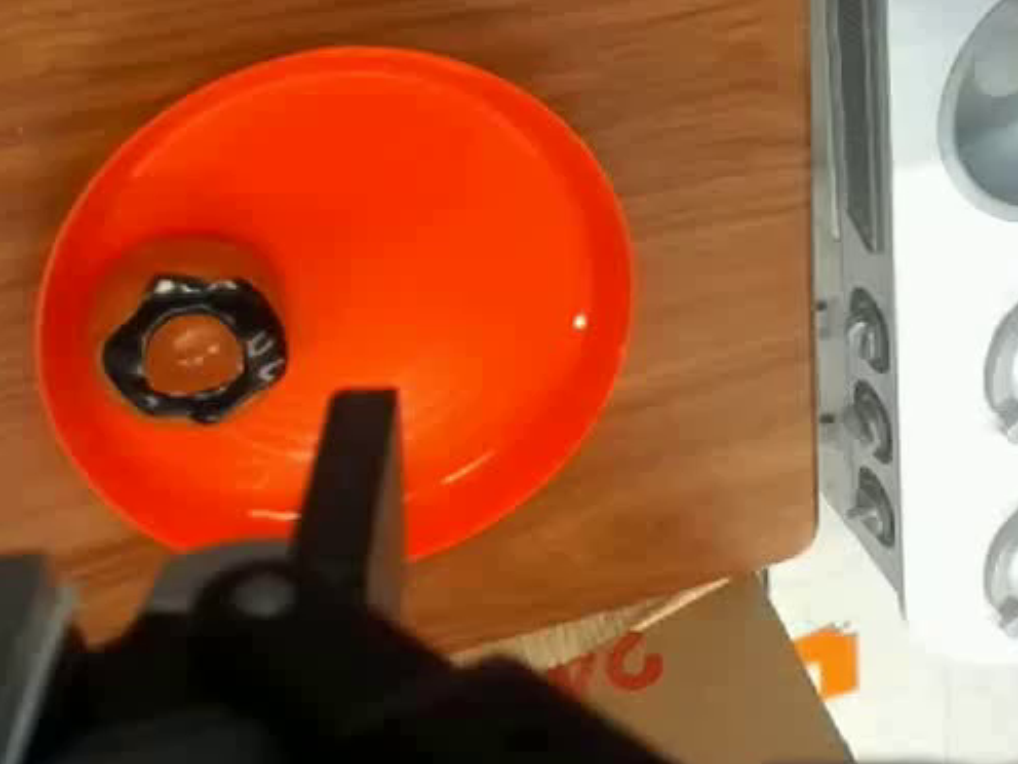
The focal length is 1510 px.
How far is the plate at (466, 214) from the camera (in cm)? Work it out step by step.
Real span ≈ 18.2 cm
Opposite edges: (38, 293), (631, 308)
Span in pixels = √((631 − 38)² + (308 − 293)²) = 593 px
Distance from the camera = focal length × real span / span in pixels = 1510 × 18.2 / 593 = 46.3 cm
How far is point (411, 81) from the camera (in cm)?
44.4
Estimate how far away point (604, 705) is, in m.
0.578
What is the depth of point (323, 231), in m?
0.462
